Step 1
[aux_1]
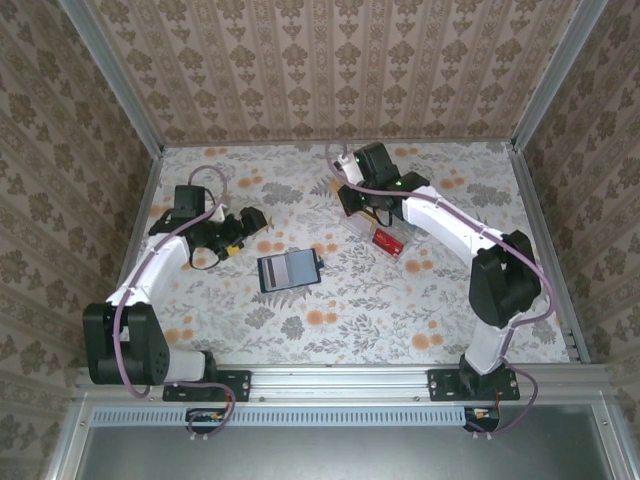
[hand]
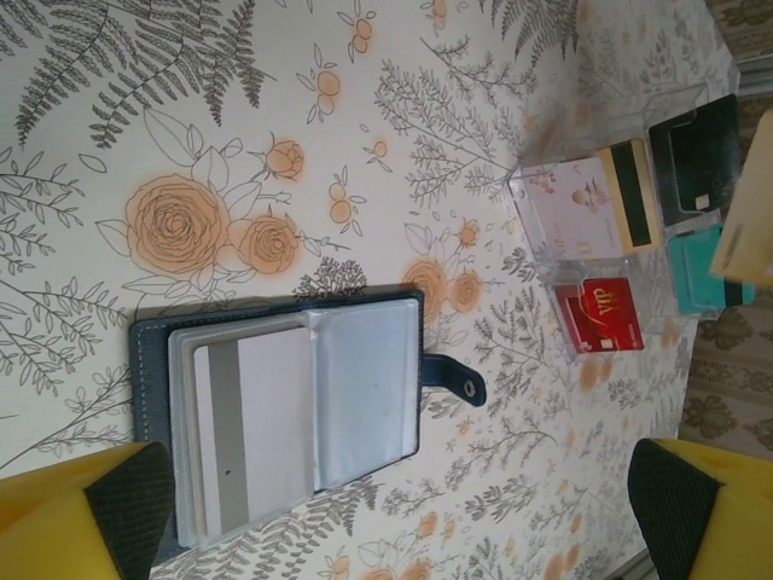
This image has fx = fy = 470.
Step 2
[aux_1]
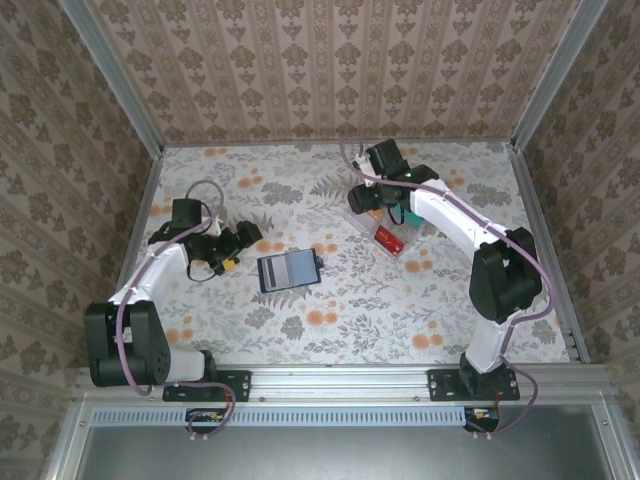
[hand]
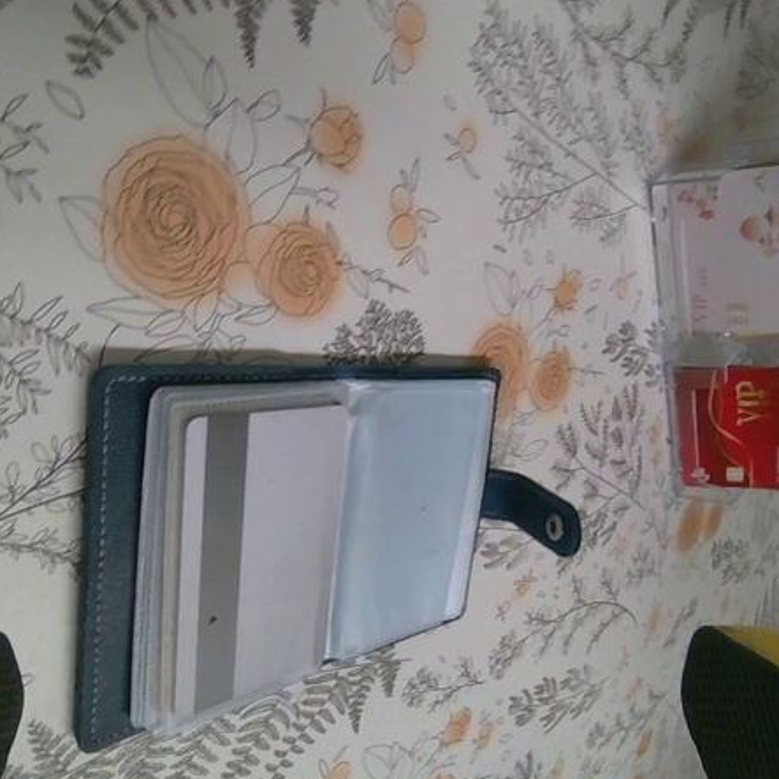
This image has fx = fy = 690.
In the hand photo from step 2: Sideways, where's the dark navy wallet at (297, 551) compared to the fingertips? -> Left by 1.4 cm
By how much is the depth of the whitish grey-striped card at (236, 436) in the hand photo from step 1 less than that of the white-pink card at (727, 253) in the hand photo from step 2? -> 12.1 cm
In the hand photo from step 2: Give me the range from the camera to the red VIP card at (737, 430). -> ~37.7 cm
